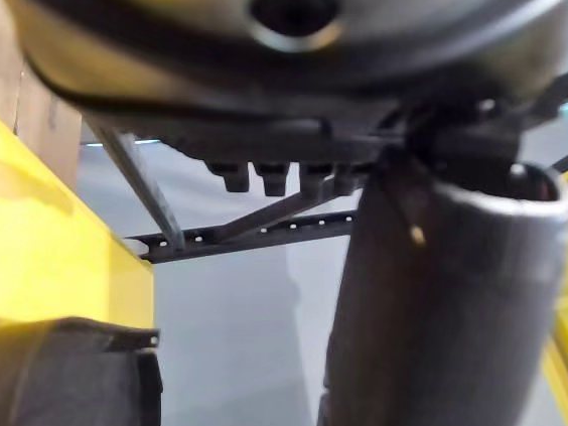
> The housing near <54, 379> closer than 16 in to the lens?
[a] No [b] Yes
[b]
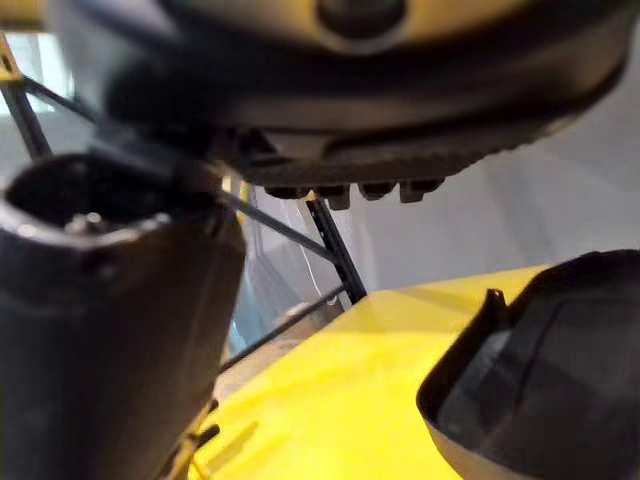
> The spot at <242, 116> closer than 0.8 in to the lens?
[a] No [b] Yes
[a]
